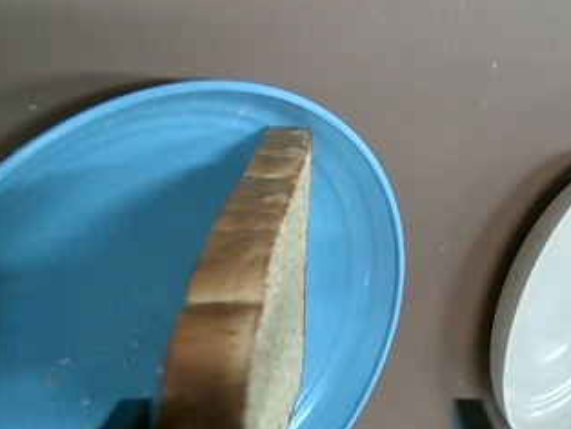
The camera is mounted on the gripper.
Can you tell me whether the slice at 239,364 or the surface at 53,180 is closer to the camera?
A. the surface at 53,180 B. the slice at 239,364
B.
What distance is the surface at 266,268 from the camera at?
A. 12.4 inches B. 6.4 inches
B.
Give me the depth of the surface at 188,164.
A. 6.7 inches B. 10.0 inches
B.
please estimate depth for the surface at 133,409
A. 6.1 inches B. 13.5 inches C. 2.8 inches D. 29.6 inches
A.
